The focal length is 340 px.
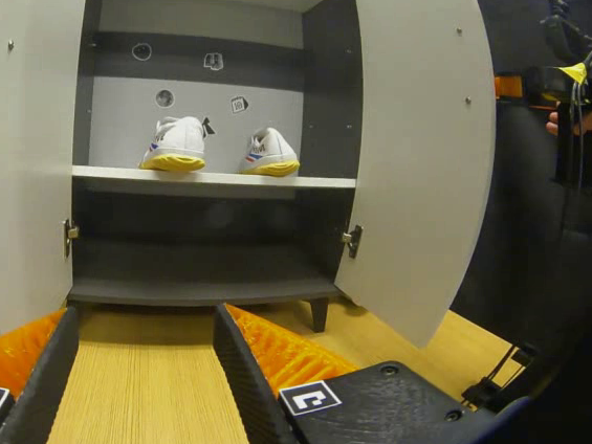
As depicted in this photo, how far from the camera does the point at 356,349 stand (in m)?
0.539

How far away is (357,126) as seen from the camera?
52.4 cm

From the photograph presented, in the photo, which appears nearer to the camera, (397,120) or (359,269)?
(397,120)

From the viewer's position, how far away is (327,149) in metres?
0.629

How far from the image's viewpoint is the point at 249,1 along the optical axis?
1.953 feet

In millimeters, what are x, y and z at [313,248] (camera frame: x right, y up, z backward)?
(37, -58, -650)

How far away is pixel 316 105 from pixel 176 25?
0.356 meters

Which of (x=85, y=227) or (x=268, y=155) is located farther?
(x=85, y=227)

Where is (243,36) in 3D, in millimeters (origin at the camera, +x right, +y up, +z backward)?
(-83, 457, -629)

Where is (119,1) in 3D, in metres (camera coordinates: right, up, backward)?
(-0.323, 0.525, -0.483)

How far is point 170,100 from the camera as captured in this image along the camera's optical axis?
2.015 ft

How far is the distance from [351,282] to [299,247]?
203 millimetres

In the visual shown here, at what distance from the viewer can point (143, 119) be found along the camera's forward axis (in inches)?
23.86

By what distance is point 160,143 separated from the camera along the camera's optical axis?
1.275 feet

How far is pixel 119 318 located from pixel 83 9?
57.4 cm

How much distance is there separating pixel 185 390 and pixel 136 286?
0.188 m

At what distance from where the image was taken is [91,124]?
0.561 metres

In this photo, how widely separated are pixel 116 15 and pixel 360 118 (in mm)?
546

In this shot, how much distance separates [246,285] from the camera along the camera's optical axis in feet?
1.684

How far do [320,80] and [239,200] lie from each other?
33.1 centimetres

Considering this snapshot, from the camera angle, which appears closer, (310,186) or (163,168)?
(163,168)

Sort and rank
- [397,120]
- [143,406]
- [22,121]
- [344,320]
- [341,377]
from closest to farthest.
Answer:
1. [341,377]
2. [22,121]
3. [143,406]
4. [397,120]
5. [344,320]

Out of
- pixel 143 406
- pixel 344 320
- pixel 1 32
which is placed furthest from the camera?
pixel 344 320
